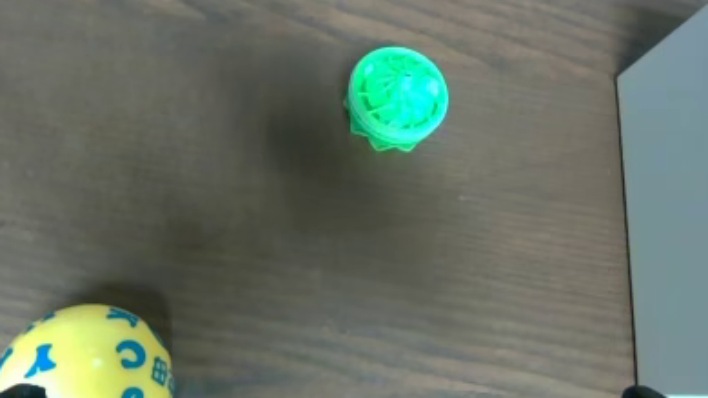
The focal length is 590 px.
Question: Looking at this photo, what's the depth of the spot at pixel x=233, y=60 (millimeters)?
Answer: The spot at pixel x=233, y=60 sits about 314 millimeters away.

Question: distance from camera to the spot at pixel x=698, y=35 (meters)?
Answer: Estimated at 0.300 meters.

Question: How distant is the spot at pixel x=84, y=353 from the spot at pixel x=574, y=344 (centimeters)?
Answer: I'd say 23.3 centimeters.

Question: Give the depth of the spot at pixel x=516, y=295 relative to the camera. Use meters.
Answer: It's roughly 0.307 meters from the lens.

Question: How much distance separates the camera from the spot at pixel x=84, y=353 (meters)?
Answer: About 0.198 meters from the camera.

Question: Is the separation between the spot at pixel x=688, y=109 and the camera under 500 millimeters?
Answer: yes

